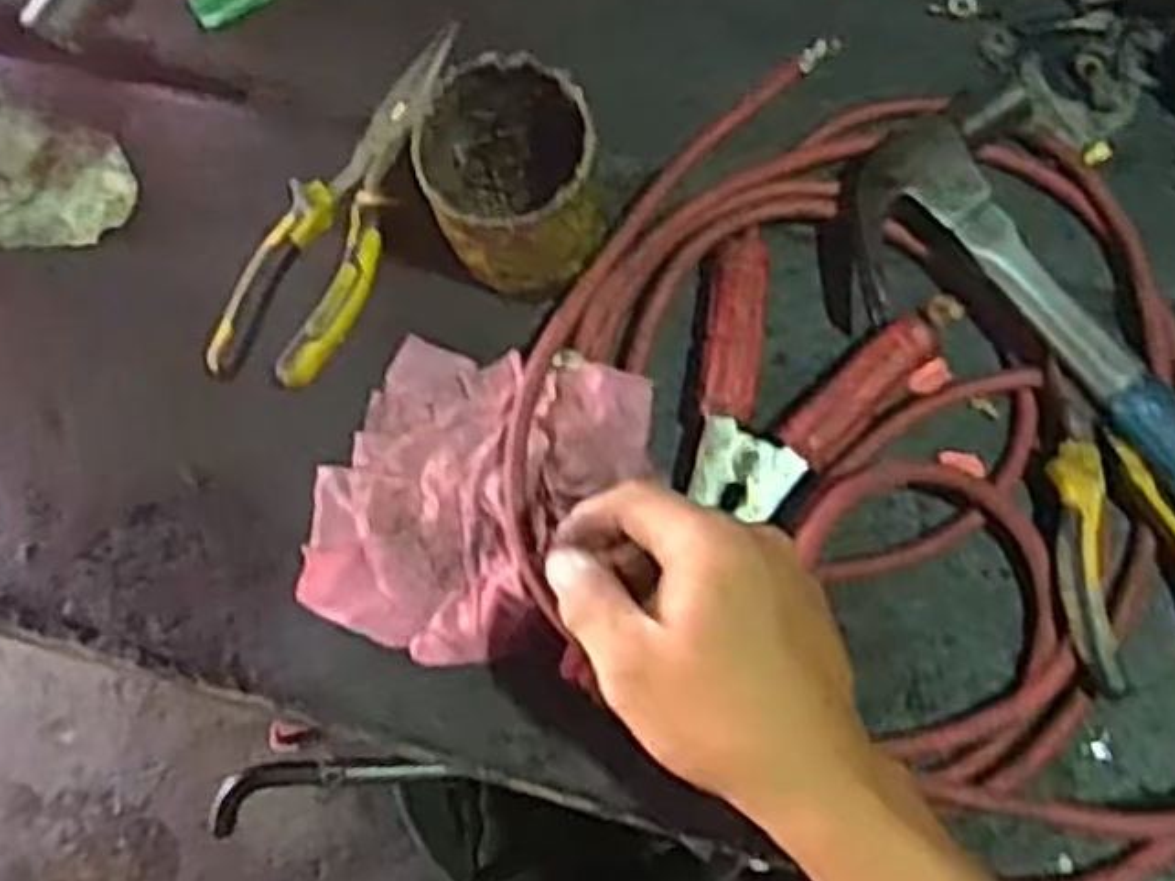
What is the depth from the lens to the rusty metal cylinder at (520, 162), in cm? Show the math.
Edge pixels: (507, 55), (509, 299)
Real span across the line of sight ≈ 11.2 cm
Span in pixels = √((509 − 507)² + (299 − 55)²) = 244 px
Focal length ≈ 1280 px
Depth = focal length × real span / span in pixels = 1280 × 11.2 / 244 = 58.8 cm
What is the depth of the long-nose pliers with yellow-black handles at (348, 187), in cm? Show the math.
Edge pixels: (454, 26), (276, 380)
Real span across the line of sight ≈ 19.7 cm
Span in pixels = √((454 − 276)² + (380 − 26)²) = 396 px
Depth = focal length × real span / span in pixels = 1280 × 19.7 / 396 = 63.7 cm
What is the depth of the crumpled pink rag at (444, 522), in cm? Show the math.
Edge pixels: (577, 356), (385, 648)
Real span across the line of sight ≈ 16.2 cm
Span in pixels = √((577 − 385)² + (648 − 356)²) = 349 px
Depth = focal length × real span / span in pixels = 1280 × 16.2 / 349 = 59.4 cm
